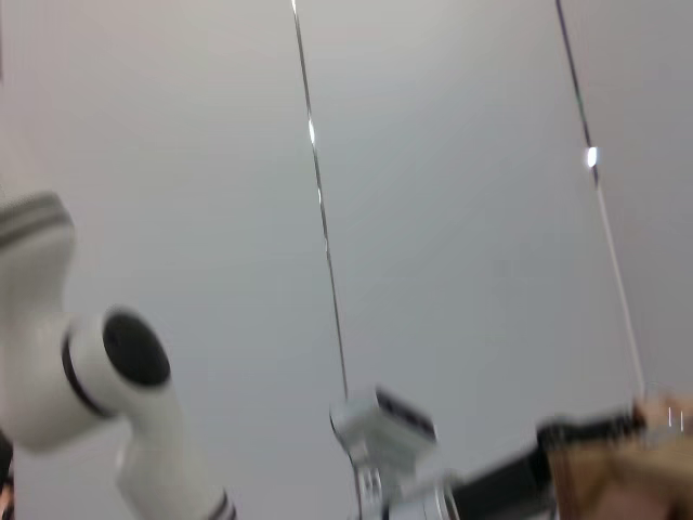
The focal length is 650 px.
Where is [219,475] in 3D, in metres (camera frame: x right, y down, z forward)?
(-0.164, 0.261, 0.806)

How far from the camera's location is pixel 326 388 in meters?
0.842

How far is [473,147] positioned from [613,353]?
0.343 metres

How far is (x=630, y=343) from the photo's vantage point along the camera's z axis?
909mm

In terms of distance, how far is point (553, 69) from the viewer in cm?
97.6

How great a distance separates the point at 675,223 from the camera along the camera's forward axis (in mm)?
900

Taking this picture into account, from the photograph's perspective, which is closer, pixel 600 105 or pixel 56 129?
pixel 56 129

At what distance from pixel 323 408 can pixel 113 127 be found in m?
0.454

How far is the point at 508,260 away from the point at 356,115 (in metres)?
0.293

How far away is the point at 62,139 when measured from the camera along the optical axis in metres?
0.843

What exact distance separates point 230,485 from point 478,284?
0.412 metres

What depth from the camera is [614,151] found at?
94.8 centimetres

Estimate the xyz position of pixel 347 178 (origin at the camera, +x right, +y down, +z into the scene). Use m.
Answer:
(-0.009, -0.115, 0.900)

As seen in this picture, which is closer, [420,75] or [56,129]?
[56,129]

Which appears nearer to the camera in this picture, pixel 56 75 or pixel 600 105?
pixel 56 75

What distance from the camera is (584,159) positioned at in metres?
0.954

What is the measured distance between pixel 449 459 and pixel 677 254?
0.415 metres

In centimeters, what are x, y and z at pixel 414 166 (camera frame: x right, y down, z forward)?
(8.4, -13.4, 91.8)

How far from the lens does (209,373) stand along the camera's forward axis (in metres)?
0.826

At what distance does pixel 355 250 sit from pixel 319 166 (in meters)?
0.127

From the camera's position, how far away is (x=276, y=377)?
83.6 cm
